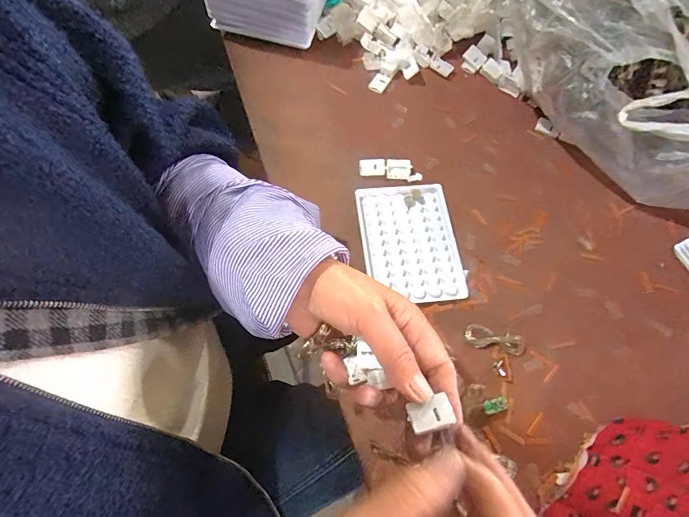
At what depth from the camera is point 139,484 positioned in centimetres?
23.7

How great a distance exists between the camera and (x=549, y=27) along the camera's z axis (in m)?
0.38

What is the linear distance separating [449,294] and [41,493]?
1.043ft

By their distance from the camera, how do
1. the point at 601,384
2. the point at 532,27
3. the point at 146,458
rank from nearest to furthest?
the point at 146,458 → the point at 601,384 → the point at 532,27

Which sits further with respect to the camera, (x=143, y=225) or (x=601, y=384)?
(x=601, y=384)

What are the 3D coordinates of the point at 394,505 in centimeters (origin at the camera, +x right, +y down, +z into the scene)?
(2.4, 11.9, 18.5)

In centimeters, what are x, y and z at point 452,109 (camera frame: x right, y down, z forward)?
(13.4, -18.5, 47.6)

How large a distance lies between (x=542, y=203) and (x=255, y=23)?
0.40 m

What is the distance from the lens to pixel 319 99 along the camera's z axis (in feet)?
1.54

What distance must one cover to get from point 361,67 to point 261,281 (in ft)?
1.18

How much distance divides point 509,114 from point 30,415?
0.53 meters

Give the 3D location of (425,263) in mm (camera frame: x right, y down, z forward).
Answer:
(81, 5, 381)

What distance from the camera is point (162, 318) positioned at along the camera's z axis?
1.002 feet

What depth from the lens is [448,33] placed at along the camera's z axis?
0.50 m

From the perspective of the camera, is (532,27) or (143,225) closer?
(143,225)

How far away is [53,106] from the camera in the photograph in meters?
0.23

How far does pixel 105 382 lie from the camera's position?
255 mm

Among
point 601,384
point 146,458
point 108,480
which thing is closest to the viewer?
point 108,480

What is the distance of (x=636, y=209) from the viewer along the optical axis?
42.1 cm

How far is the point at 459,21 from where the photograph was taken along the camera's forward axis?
0.50 metres

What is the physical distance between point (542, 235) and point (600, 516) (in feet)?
0.81

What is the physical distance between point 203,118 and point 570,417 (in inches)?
17.29

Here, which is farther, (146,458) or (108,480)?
(146,458)
